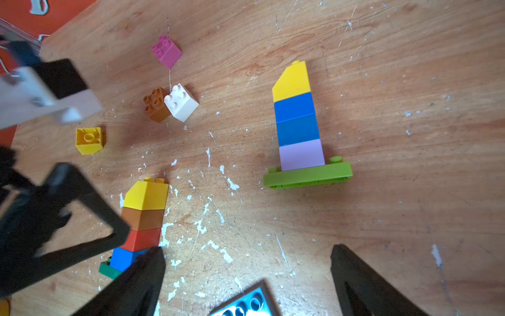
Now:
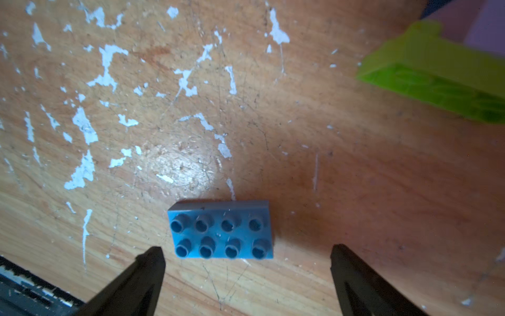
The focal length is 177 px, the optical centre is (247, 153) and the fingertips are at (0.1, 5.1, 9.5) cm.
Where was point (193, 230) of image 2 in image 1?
out of view
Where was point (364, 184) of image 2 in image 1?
[311, 244]
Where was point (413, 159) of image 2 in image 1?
[327, 216]
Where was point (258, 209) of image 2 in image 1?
[254, 293]
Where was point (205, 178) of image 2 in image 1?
[222, 283]
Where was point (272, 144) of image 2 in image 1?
[251, 242]
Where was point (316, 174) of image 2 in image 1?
[282, 250]
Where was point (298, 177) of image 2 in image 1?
[273, 257]
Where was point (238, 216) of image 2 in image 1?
[244, 303]
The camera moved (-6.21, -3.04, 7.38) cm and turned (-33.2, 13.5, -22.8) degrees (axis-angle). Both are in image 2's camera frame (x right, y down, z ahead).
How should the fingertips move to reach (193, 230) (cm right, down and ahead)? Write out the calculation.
Match in image 1: out of view, so can't triangulate
Depth by eye: about 11.1 cm
Right of the camera: about -3.4 cm
Down from the camera: about 4.5 cm
Offset = (right, down, depth) - fingertips = (-3.4, 4.5, 11.1) - (0.1, 5.1, 9.5) = (-3.5, -0.6, 1.6) cm
Between the fingers? no
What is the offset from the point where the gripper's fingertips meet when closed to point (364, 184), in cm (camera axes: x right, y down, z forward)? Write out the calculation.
Match in image 1: (311, 244)
Lens distortion: small
Corrected for the turn = (311, 244) rotated by (33.2, -13.5, 22.8) degrees = (247, 142)
Disparity in x = 247 - 364 = -117 px
Pixels from centre = 247 - 247 = 0 px
Depth = (focal length * move right - pixels from centre * move ahead) / disparity = (177 * (-6.21) - 0 * 7.38) / (-117) = (-1099.17 - 0) / (-117) = -1099.17 / (-117) = 9.4 cm
Right of the camera = (x - centre x) * depth / focal length = (364 - 247) * 9.4 / 177 = 6.2 cm
Down from the camera = (y - centre y) * depth / focal length = (184 - 153) * 9.4 / 177 = 1.6 cm
Offset = (right, down, depth) - fingertips = (6.2, 1.6, 9.4) - (0.1, 5.1, 9.5) = (6.1, -3.5, -0.1) cm
Between the fingers? no
